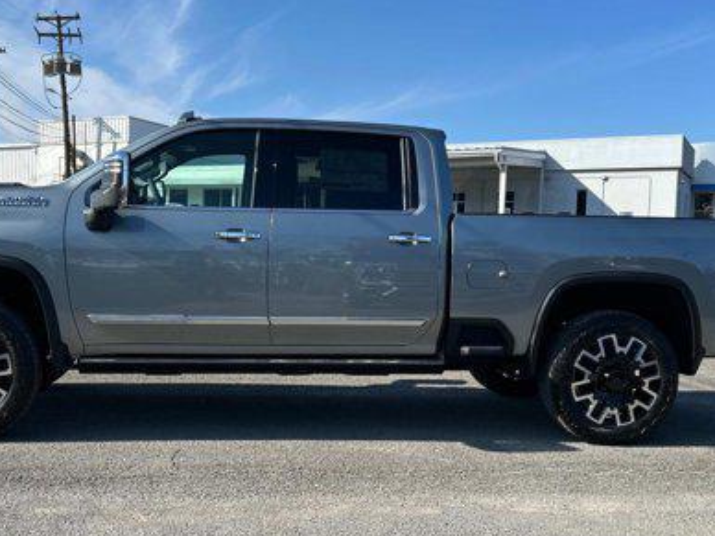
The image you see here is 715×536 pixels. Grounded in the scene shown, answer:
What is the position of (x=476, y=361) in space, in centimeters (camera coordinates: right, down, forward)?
(78, 62, 538)

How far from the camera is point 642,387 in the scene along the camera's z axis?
17.8 feet

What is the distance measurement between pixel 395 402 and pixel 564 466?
1927 mm

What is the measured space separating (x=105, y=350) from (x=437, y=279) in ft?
7.17

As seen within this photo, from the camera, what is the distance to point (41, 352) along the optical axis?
205 inches

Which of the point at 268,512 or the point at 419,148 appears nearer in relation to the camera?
the point at 268,512

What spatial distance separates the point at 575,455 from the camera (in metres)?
5.20

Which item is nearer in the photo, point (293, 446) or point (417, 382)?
point (293, 446)

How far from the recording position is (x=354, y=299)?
5191 mm

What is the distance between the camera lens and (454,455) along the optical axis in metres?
5.10

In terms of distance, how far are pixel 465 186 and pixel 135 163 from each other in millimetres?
45239

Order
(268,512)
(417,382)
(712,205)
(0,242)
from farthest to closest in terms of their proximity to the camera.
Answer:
(712,205)
(417,382)
(0,242)
(268,512)

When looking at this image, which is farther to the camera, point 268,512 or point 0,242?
point 0,242

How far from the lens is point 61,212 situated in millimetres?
4995

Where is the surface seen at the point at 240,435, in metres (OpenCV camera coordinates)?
(-0.79, 1.12, 5.36)

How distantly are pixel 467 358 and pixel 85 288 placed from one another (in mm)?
2489

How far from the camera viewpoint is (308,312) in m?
5.18

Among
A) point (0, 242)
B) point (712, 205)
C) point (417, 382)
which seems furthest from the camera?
point (712, 205)

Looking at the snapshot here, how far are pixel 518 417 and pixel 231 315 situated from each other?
8.18 ft

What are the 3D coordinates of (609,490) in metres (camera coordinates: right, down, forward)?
(1.39, 1.23, 4.52)

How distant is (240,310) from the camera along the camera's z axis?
512 centimetres

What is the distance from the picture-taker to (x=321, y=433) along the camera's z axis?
5515 mm

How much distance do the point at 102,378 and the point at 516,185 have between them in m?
41.3
